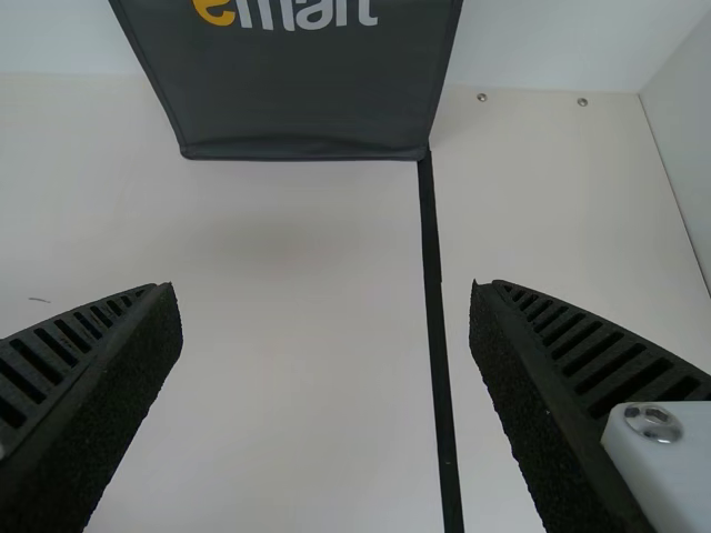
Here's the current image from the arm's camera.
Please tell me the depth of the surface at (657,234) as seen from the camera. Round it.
51 cm.
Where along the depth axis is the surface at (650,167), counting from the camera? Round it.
55 cm.
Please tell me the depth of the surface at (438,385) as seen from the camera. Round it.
42 cm.
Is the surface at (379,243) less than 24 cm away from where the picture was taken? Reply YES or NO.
NO.
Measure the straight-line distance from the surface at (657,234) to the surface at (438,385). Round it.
33 cm.
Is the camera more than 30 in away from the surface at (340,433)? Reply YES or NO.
NO.
